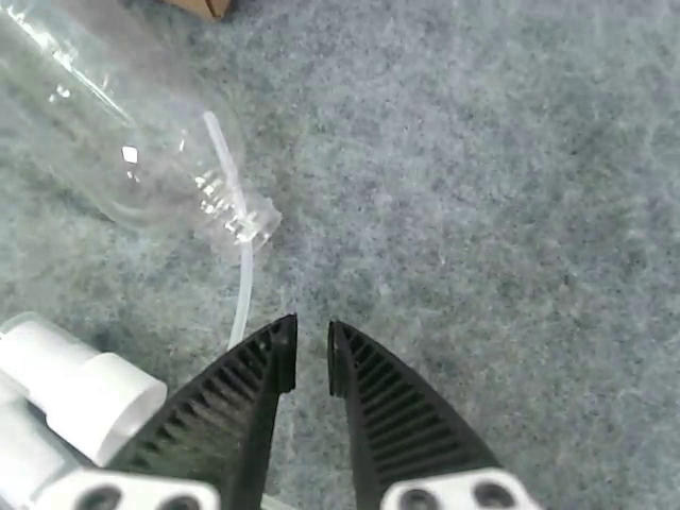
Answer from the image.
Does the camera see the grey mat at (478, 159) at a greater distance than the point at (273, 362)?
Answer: yes
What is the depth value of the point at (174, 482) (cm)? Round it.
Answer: about 7 centimetres
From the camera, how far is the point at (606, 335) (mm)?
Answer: about 142 millimetres
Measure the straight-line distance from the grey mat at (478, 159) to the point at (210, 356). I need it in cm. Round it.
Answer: about 10 centimetres
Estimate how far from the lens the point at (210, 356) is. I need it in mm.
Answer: about 137 millimetres
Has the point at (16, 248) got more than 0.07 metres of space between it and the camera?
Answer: yes
